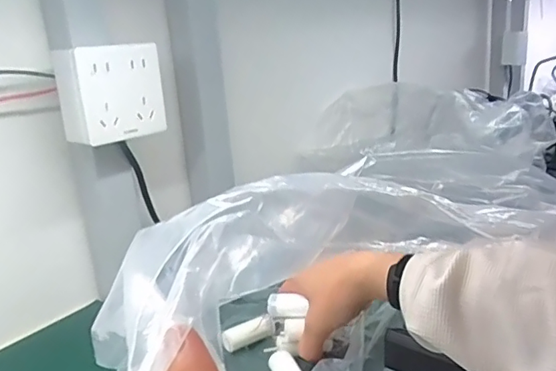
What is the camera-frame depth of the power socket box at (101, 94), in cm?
51.3
